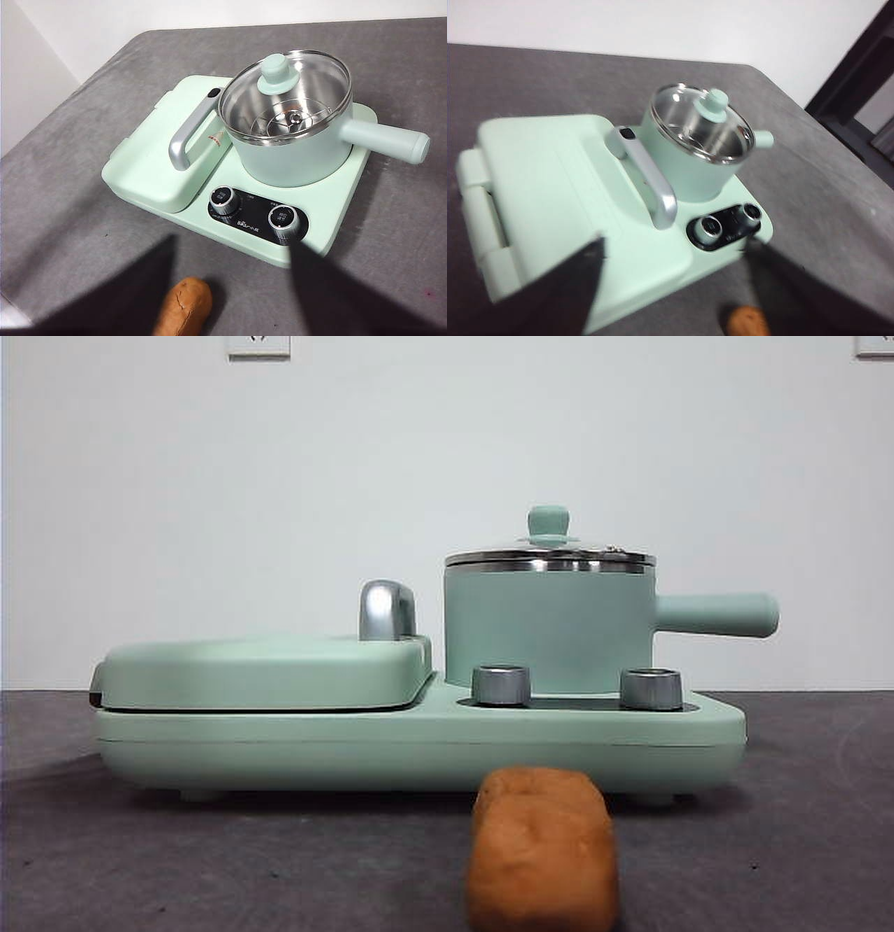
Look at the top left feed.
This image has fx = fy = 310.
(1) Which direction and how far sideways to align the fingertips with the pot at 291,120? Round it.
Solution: Right: 7cm
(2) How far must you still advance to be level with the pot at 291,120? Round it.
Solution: 27cm
